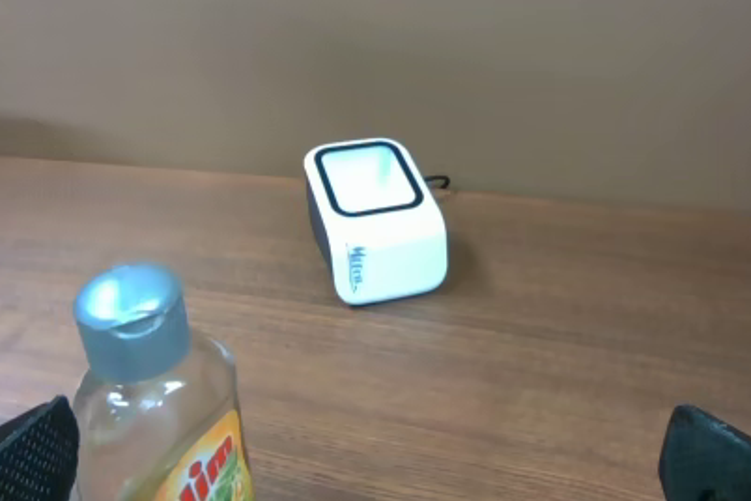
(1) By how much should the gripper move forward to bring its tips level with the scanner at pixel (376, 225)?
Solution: 32.7 cm.
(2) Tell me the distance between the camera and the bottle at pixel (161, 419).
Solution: 18.8 cm.
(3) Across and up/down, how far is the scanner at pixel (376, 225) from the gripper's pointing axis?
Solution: 0.3 cm to the right / 12.2 cm down.
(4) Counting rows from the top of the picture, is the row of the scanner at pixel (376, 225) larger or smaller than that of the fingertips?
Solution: Smaller.
